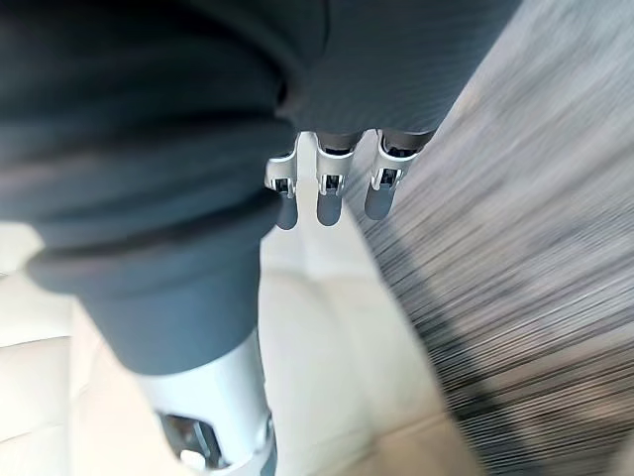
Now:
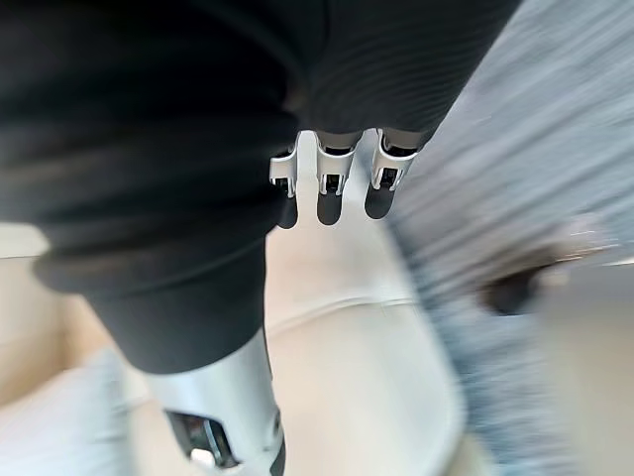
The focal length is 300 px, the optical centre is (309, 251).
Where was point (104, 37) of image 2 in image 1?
on the gripper
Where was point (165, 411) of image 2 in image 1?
on the gripper
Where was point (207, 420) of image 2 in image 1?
on the gripper
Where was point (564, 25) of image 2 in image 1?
out of view
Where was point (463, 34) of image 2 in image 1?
on the gripper
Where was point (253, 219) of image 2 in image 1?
on the gripper
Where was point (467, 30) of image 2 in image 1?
on the gripper
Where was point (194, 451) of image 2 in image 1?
on the gripper
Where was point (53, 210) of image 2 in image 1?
on the gripper
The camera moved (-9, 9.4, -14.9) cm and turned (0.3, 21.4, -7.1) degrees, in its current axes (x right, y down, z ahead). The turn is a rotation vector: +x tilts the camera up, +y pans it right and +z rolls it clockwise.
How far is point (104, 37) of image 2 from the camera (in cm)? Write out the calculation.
Match in image 1: it moves with the camera, so can't triangulate
Depth by eye ≈ 4.0 cm
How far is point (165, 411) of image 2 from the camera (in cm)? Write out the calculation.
Match in image 1: it moves with the camera, so can't triangulate
Depth by eye ≈ 7.5 cm
